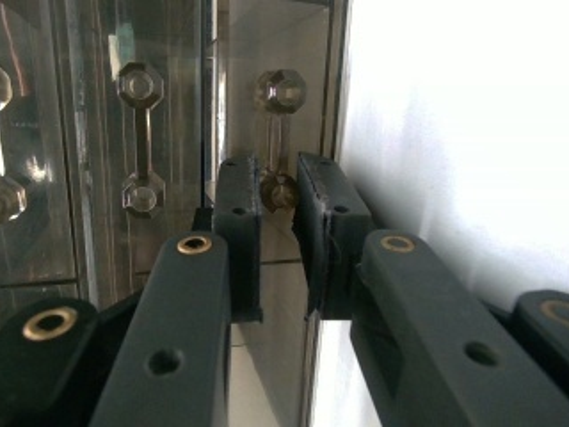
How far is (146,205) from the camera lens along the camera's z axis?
9.2cm

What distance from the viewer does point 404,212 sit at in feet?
0.277

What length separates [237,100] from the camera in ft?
0.306

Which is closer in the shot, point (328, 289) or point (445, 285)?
point (445, 285)

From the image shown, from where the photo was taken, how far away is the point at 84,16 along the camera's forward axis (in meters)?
0.081

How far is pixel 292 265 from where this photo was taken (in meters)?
0.108

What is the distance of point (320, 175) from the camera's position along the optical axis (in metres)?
0.088

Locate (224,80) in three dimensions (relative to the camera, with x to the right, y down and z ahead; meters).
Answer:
(-0.015, -0.033, 0.095)

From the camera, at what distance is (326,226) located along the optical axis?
7.5 centimetres

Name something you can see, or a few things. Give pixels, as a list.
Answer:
- clear faceted drawer handle (276,134)

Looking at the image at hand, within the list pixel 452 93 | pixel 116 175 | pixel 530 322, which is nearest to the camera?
pixel 530 322

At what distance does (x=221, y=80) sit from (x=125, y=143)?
1.11 inches

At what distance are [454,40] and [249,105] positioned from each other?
0.045 metres

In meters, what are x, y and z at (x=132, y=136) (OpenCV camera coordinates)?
(-0.037, -0.019, 0.090)

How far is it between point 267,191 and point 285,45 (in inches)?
1.42

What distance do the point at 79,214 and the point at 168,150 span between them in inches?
1.07

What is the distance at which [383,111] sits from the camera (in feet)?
0.295

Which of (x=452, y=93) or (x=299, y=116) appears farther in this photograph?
(x=299, y=116)
